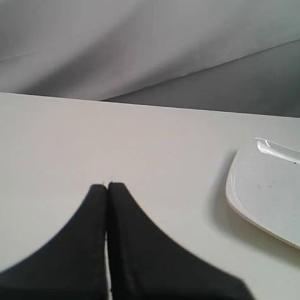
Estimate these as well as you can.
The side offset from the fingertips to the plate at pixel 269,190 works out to 9 in right.
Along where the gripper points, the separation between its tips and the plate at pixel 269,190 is 12 in.
